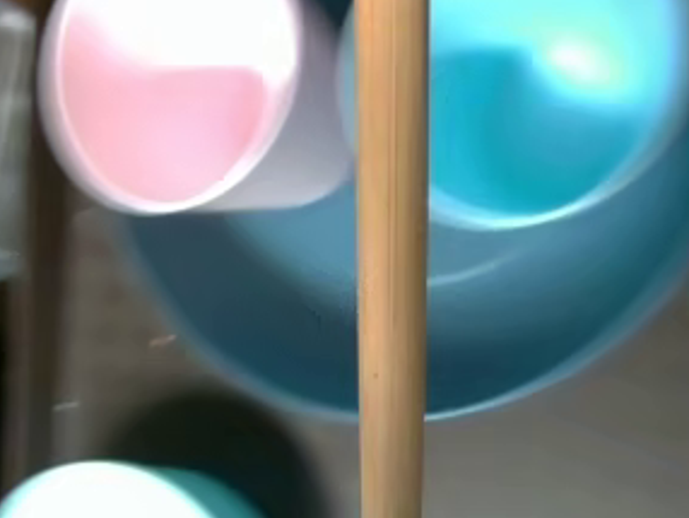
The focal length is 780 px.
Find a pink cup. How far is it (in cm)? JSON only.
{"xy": [189, 54], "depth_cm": 22.3}
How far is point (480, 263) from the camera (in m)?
0.27
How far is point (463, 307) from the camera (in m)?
0.27
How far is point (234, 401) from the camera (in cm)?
30.5
